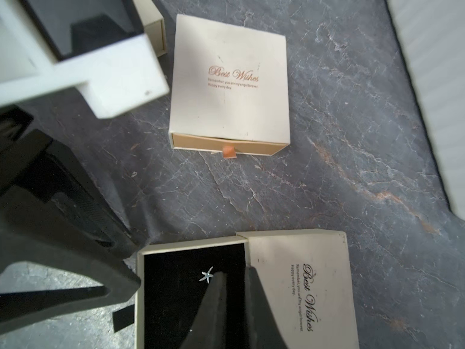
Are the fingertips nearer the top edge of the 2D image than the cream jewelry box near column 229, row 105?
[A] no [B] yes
[A] no
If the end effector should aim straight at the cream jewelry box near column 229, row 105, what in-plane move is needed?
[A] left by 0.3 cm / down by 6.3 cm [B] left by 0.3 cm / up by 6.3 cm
[B] left by 0.3 cm / up by 6.3 cm
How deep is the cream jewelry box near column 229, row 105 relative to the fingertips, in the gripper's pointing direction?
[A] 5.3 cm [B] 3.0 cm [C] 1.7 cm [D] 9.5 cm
[D] 9.5 cm
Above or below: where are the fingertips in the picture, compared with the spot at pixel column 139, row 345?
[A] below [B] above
[B] above
